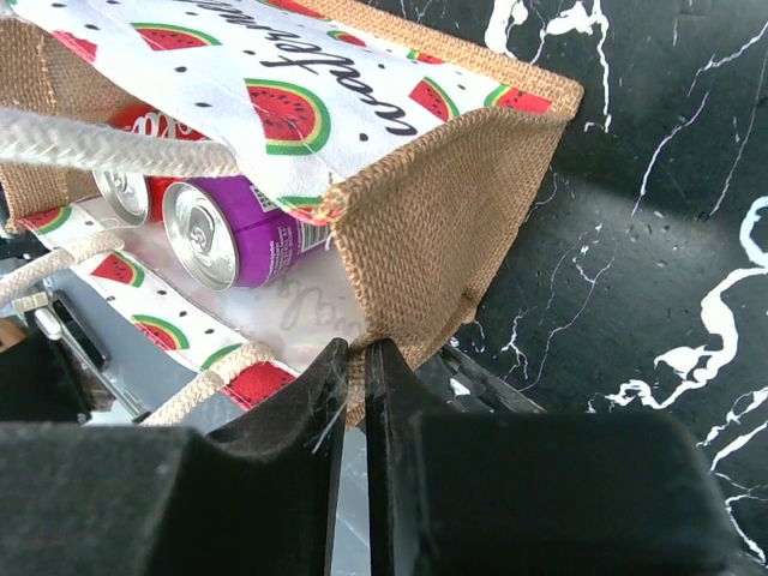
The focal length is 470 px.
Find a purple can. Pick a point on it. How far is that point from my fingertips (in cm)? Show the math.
Where the fingertips would meet: pixel (359, 345), depth ≈ 14.9 cm
Purple can: pixel (231, 234), depth ≈ 20.5 cm
Forward = object depth − fingertip depth = 20.5 − 14.9 = 5.6 cm
Right of the fingertips ≈ -5.9 cm
Down from the fingertips ≈ -4.2 cm
Total distance = √(forward² + right² + down²) = √(5.6² + (-5.9)² + (-4.2)²) = 9.2 cm
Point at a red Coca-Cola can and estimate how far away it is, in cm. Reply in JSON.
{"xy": [135, 195], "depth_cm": 24.0}
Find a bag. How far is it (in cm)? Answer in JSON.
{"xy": [425, 216], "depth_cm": 14.5}
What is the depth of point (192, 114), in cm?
12.9
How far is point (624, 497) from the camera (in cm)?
3.1
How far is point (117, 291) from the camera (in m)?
0.237
